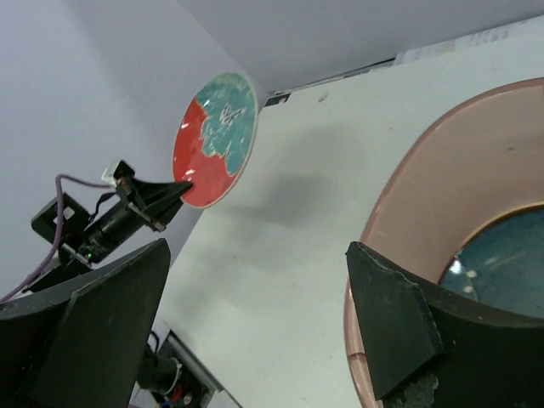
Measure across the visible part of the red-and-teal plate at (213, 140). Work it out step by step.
Real size: about 20.8 cm
Edges: (192, 206), (237, 73)
Size in the image = sqrt((237 - 192)^2 + (206 - 73)^2) = 140 px
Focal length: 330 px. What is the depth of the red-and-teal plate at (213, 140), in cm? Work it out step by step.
Distance = focal length * real size / size in the image = 330 * 20.8 / 140 = 49.0 cm
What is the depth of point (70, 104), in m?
0.767
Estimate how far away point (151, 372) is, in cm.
59.2
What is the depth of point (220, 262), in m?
0.762
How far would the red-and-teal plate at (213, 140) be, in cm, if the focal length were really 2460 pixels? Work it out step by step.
Distance = focal length * real size / size in the image = 2460 * 20.8 / 140 = 365.5 cm
